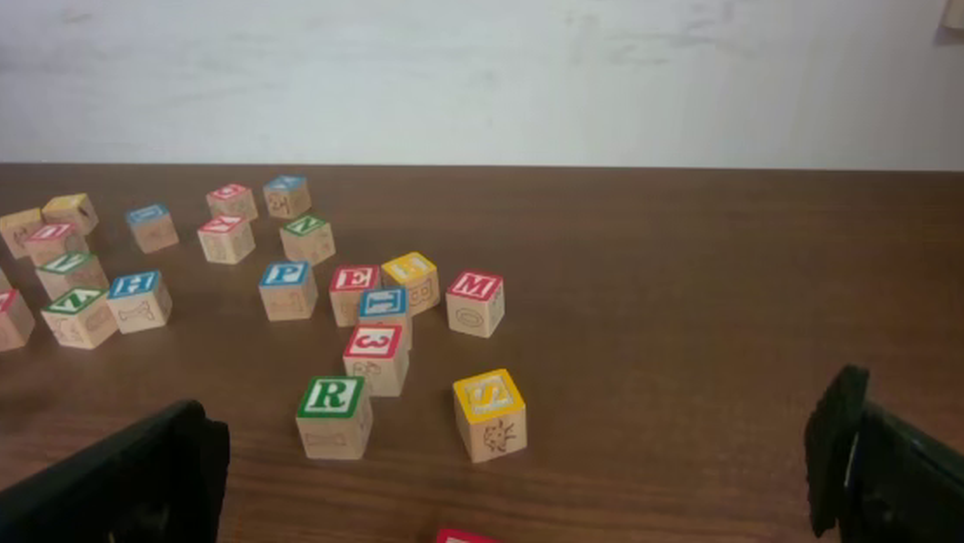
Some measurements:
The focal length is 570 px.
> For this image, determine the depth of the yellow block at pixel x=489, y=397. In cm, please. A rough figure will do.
Depth: 29 centimetres.
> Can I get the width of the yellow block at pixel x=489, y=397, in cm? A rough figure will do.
Roughly 3 centimetres.
